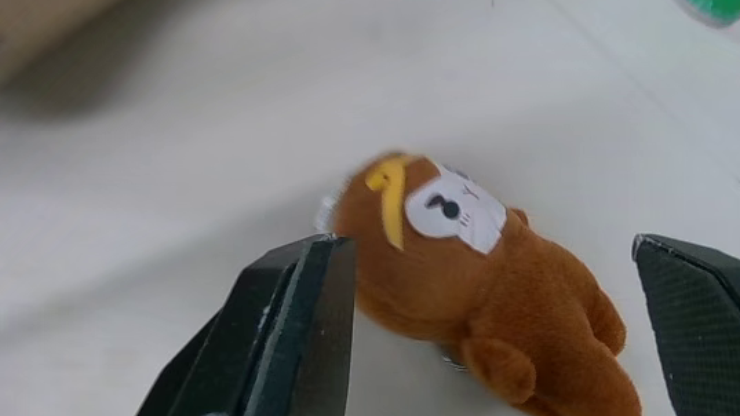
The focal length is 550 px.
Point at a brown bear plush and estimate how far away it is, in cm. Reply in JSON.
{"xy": [482, 287], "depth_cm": 15.3}
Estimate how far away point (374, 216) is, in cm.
15.1
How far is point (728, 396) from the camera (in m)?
0.073
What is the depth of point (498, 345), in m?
0.150
